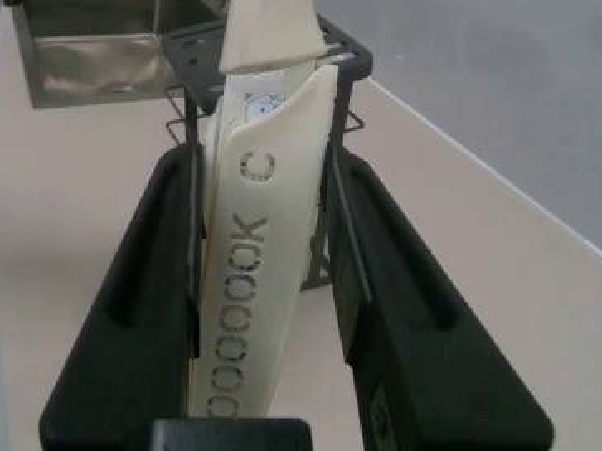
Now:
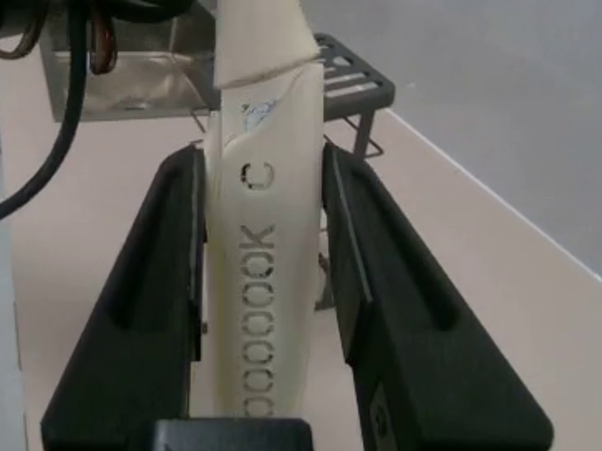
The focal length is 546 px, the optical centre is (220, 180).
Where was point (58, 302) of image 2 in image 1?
[40, 294]
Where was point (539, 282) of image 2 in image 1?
[525, 256]
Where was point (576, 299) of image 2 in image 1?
[562, 271]
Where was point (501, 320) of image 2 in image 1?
[489, 296]
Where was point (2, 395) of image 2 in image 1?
out of view
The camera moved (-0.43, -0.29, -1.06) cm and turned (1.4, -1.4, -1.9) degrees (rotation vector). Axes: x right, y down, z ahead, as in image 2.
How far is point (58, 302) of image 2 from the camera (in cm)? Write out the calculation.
Match in image 1: (40, 294)
Lens distortion: small
Corrected for the turn = (40, 294) rotated by (-1.4, 1.4, 1.9) degrees = (50, 301)
Parallax in x = 50 - 58 = -8 px, too small to triangulate
Estimated depth ≈ 48.4 cm
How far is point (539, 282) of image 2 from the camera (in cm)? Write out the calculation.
Match in image 1: (525, 256)
Lens distortion: small
Corrected for the turn = (525, 256) rotated by (-1.4, 1.4, 1.9) degrees = (541, 281)
Parallax in x = 541 - 539 = 2 px, too small to triangulate
Estimated depth ≈ 62.6 cm
